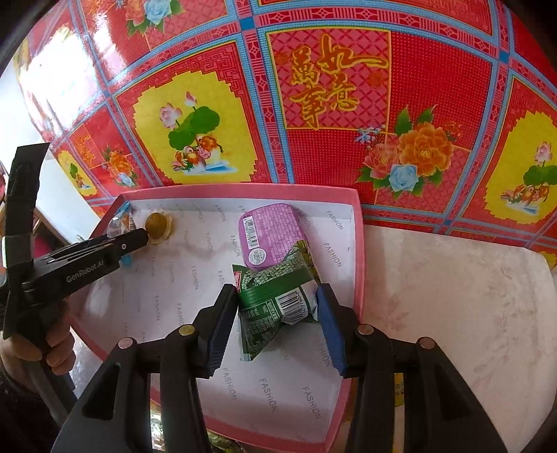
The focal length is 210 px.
Determine whether the surface at x=365, y=330 is positioned farther from the camera than the surface at x=416, y=155. (Y/N)
Answer: N
Determine whether the surface at x=326, y=197 is positioned farther from the camera than the surface at x=286, y=54. (Y/N)
Answer: Y
Determine whether the surface at x=170, y=289 is positioned farther from the camera than the surface at x=314, y=139. (Y/N)
Answer: Y
I'd like the distance from the camera to the surface at x=144, y=338. Measure in cm. Leave out the unit.
Answer: 13
Please determine how far apart the surface at x=144, y=338 and the surface at x=286, y=54 are. Measure in cm. Leave out the unit.
Answer: 22
What's the spatial distance between the surface at x=326, y=197 and the surface at x=416, y=155 (cm)? Leave out the unit.
Answer: 8
